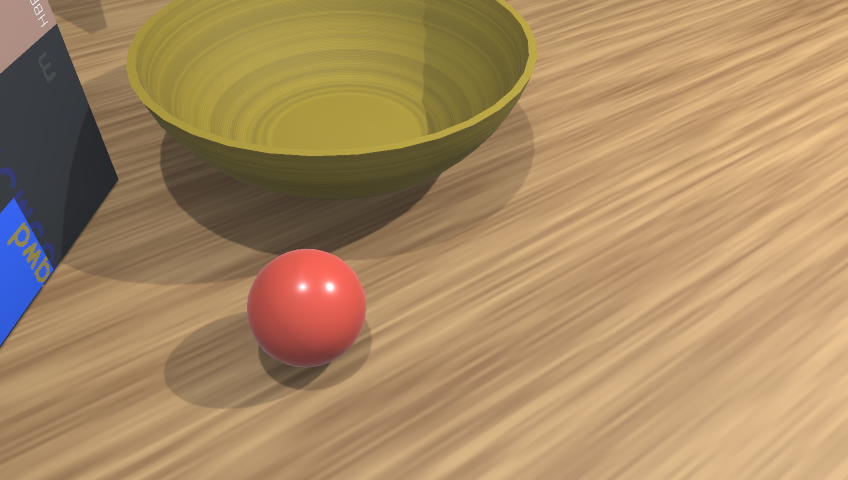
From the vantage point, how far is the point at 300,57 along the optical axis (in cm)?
30.0

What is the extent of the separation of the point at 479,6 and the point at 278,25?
0.093 m

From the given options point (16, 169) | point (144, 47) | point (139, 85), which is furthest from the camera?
point (144, 47)

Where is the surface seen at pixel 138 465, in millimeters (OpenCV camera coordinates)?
(-75, 60, 170)

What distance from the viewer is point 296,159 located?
19.1cm

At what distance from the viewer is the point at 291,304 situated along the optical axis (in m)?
0.171

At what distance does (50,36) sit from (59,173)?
4.4 centimetres

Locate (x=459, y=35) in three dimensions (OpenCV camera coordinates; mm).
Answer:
(16, -92, 288)

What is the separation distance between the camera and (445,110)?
28.1cm

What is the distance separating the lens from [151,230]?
0.234 m

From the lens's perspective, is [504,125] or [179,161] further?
[504,125]

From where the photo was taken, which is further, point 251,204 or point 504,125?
point 504,125

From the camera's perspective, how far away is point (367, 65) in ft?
0.997

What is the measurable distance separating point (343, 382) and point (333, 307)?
29 mm

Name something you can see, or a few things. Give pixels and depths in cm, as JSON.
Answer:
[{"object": "bowl", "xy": [332, 87], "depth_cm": 29.9}]

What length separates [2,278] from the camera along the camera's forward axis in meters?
0.193

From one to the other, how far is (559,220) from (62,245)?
0.582 ft

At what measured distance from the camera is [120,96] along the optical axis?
0.299 metres
